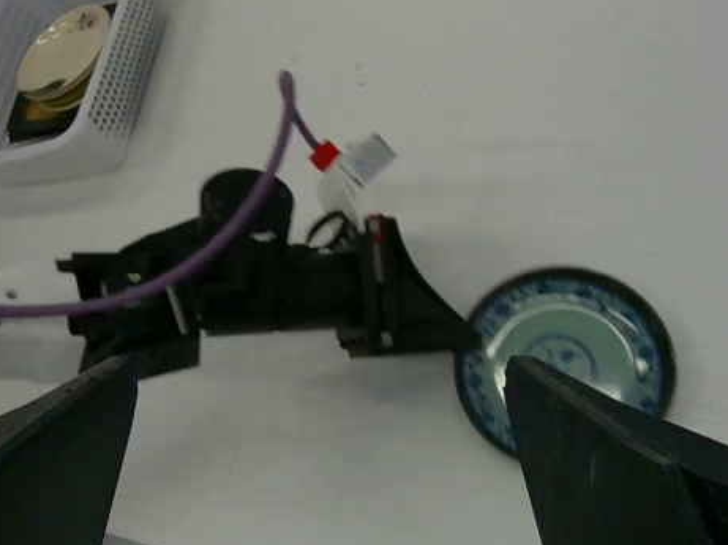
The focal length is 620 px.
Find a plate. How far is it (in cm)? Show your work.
Position in the image: (570, 353)
Opposite edges: (455, 379), (662, 325)
Size in pixels = sqrt((662 - 455)**2 + (379 - 325)**2) = 214 px
Physical size ~ 14.7 cm
Depth = focal length * physical size / size in pixels = 620 * 14.7 / 214 = 42.6 cm
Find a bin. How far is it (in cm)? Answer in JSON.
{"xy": [120, 45], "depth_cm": 72.1}
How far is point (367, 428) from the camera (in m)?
0.505
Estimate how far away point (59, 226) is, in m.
0.766
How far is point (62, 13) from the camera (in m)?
0.911
